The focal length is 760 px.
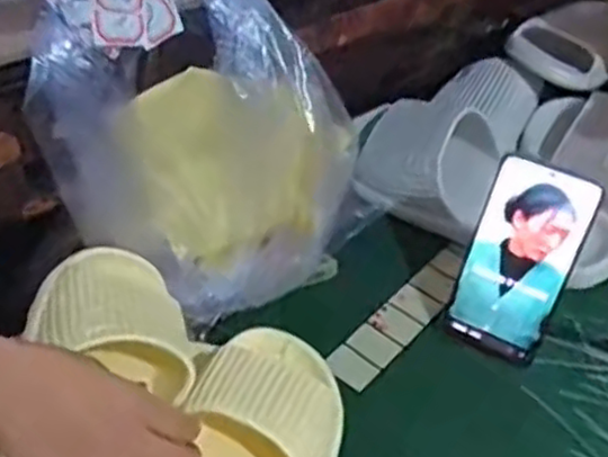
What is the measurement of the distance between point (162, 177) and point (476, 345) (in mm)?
285

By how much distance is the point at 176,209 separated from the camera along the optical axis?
581mm

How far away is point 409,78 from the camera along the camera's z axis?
0.761 meters

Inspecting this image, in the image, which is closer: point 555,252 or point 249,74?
point 249,74

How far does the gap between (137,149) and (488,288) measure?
11.56 inches

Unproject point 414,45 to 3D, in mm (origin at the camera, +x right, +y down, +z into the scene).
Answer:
(103, -172, 723)

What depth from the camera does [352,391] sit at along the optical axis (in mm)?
603

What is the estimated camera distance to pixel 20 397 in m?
0.407

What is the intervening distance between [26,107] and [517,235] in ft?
1.210

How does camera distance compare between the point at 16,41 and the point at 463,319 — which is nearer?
the point at 16,41

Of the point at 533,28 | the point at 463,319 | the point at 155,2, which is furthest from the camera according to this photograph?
the point at 533,28

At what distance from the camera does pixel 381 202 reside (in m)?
0.730

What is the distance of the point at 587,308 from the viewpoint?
67.3 cm

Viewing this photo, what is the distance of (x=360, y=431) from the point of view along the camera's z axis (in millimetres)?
573

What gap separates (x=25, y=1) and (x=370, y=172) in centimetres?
36.8

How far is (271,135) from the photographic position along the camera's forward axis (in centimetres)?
56.9

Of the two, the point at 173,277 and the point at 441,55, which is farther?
the point at 441,55

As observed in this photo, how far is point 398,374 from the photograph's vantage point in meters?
0.618

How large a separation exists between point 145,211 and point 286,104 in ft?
0.437

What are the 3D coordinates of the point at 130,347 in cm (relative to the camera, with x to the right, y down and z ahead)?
(-12.0, 8.2, 52.3)

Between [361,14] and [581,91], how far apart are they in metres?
0.292

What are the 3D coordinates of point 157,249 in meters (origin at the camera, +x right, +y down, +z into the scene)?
(-0.114, 0.016, 0.585)

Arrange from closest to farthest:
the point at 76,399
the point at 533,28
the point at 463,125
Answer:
the point at 76,399 < the point at 463,125 < the point at 533,28
